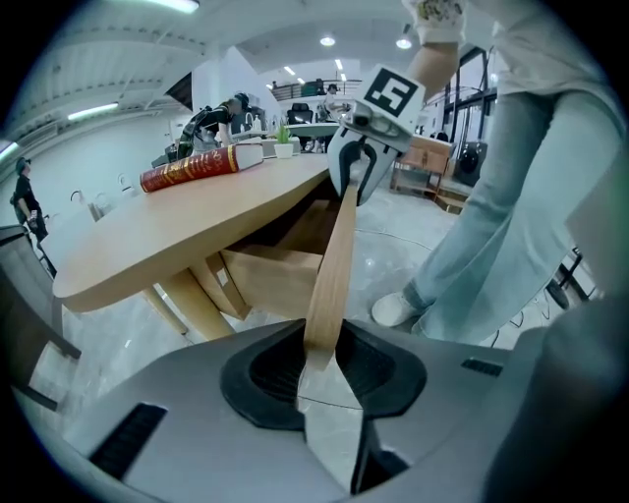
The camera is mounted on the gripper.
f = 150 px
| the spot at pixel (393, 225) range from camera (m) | 1.058 |
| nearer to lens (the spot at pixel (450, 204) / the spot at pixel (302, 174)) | spot at pixel (302, 174) |
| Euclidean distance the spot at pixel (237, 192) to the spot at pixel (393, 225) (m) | 1.150 |
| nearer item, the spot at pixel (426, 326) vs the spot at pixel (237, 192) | spot at pixel (237, 192) |
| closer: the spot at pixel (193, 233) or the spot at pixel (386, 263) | spot at pixel (193, 233) |
